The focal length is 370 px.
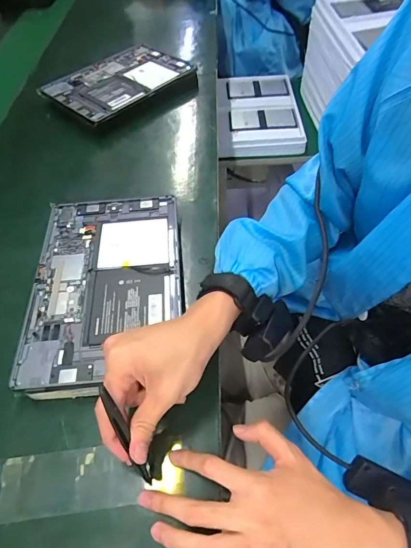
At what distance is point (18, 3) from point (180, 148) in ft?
2.952

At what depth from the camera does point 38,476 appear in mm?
327

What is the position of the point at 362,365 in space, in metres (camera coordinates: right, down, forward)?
(0.170, 0.099, 0.398)

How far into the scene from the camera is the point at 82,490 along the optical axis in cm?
32.1

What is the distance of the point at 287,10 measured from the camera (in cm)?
107.3

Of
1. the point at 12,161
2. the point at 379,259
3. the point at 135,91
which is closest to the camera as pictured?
the point at 379,259

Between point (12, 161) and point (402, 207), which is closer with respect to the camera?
point (402, 207)

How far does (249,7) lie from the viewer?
3.648ft

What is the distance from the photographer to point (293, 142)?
919 millimetres

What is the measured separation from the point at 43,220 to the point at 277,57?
1.020 m

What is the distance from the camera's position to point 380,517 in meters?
0.304

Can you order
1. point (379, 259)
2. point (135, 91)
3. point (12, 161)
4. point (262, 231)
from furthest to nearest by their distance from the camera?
point (135, 91), point (12, 161), point (262, 231), point (379, 259)

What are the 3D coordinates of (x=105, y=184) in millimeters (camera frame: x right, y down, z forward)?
(-151, -135, 555)

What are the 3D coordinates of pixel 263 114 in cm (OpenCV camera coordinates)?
(15.6, -42.8, 98.4)

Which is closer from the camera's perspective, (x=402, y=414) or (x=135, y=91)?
(x=402, y=414)

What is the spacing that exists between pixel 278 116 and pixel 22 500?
0.961 metres

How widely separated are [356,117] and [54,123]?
1.827 feet

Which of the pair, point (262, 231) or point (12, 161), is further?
point (12, 161)

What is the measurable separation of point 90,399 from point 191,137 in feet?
1.464

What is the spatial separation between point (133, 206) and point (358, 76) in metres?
0.300

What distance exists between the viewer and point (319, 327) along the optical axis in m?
0.500

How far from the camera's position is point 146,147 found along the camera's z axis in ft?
2.002

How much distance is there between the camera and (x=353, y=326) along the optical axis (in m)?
0.412
